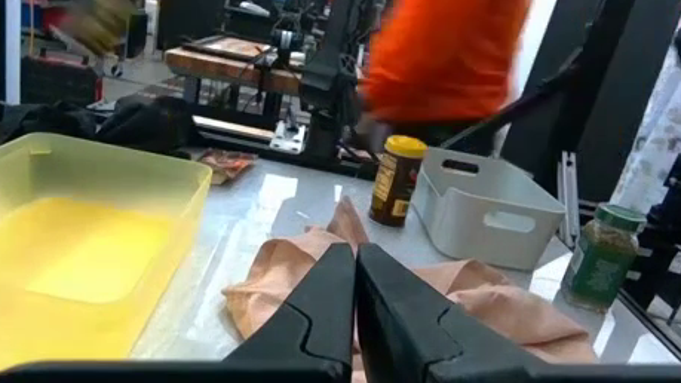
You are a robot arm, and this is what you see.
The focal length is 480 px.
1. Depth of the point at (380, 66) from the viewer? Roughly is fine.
approx. 0.76 m
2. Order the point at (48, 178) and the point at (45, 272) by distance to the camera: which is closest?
the point at (45, 272)
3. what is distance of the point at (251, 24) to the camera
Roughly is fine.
approx. 2.94 m
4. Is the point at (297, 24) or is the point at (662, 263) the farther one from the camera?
the point at (297, 24)
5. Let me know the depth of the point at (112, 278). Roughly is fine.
approx. 0.39 m
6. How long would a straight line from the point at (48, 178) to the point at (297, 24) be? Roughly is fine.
approx. 1.53 m
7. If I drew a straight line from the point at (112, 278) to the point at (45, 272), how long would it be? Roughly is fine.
approx. 0.05 m
